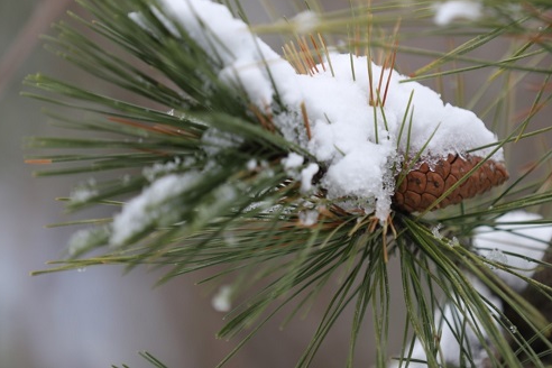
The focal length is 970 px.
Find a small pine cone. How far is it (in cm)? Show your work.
Pixel: (444, 178)
Opposite edges: (394, 195), (505, 167)
Apparent size = sqrt((505 - 394)^2 + (195 - 167)^2) = 114 px
Physical size: about 5.1 cm
Distance = focal length * physical size / apparent size = 970 * 5.1 / 114 = 43.4 cm
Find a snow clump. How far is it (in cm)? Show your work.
Pixel: (329, 102)
Opposite edges: (134, 15), (500, 159)
Apparent size = sqrt((500 - 134)^2 + (159 - 15)^2) = 393 px
Physical size: about 16.5 cm
Distance = focal length * physical size / apparent size = 970 * 16.5 / 393 = 40.7 cm
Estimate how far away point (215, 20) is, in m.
0.375
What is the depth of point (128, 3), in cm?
37.1
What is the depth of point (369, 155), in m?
0.405
